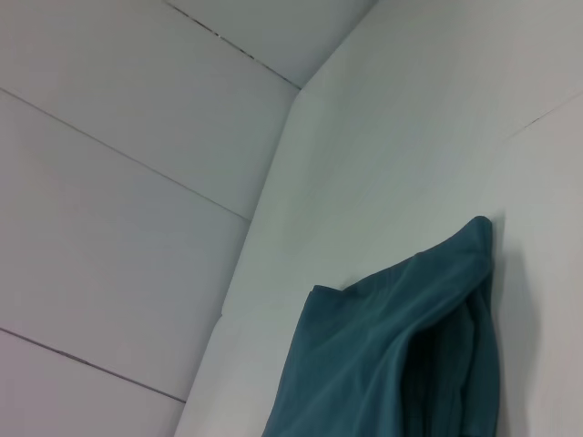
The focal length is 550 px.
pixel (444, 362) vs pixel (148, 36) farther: pixel (148, 36)
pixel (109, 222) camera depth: 99.5 cm
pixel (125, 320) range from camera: 95.5 cm
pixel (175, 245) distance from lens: 104.4 cm
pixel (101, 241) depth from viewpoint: 97.7 cm
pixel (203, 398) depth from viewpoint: 88.1 cm
